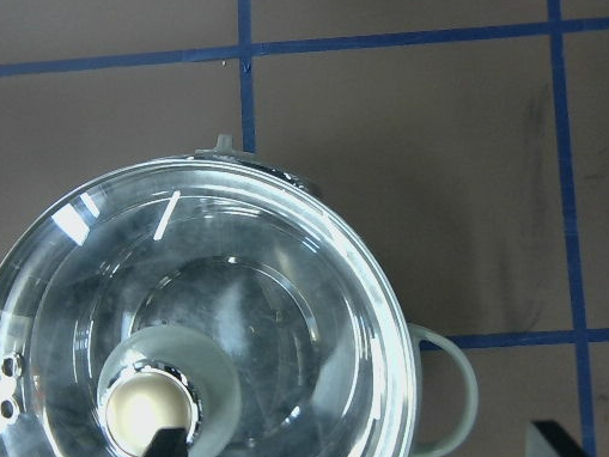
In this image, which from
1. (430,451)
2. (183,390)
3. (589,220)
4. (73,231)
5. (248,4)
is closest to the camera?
(183,390)

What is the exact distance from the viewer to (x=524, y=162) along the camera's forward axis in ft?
1.376

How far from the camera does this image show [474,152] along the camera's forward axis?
0.423m

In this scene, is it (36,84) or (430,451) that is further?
(36,84)

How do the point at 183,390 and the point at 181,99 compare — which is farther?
the point at 181,99

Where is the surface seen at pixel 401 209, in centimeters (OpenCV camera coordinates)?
(7.5, -1.4, 42.5)

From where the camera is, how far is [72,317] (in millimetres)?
344

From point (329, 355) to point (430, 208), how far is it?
0.456 feet

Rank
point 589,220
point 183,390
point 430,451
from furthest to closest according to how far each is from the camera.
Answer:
point 589,220, point 430,451, point 183,390

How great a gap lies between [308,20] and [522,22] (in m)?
0.166

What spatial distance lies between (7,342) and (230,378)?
0.463 ft

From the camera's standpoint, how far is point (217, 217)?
35.4 cm

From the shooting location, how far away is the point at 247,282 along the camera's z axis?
0.382m

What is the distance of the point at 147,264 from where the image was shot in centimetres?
37.6

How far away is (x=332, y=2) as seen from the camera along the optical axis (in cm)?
43.7

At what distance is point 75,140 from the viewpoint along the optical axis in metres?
0.448

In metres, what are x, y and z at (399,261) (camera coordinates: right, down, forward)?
(0.073, 0.025, 0.424)

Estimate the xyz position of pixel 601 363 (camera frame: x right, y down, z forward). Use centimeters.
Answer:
(22.2, 10.1, 40.9)

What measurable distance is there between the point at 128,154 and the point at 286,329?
192mm

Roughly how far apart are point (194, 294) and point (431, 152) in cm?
20.7

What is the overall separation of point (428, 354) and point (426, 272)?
6.3 centimetres

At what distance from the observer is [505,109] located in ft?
1.385

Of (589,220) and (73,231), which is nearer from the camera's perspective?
(73,231)
